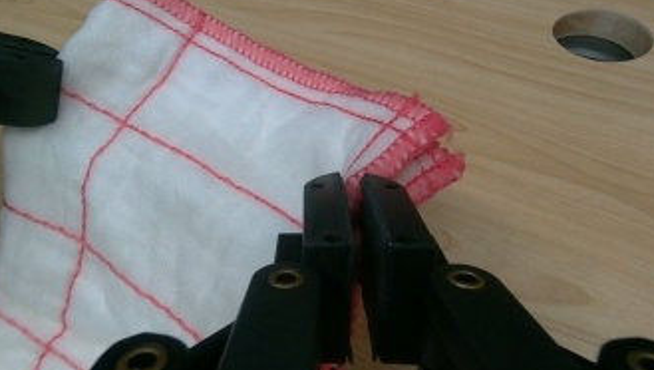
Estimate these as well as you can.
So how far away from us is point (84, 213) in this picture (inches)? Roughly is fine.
about 5 in
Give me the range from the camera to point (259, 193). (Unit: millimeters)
about 109 mm
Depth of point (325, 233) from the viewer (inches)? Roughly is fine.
about 3 in
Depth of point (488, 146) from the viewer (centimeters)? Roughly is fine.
about 21 cm
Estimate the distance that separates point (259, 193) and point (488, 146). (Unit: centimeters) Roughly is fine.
about 14 cm
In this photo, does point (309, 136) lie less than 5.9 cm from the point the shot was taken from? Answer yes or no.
no
